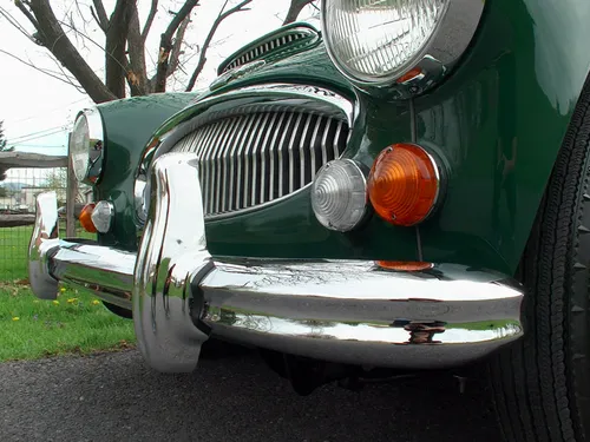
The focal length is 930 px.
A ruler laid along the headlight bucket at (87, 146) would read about 0.19 m.
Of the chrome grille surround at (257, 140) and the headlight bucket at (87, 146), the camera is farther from the headlight bucket.
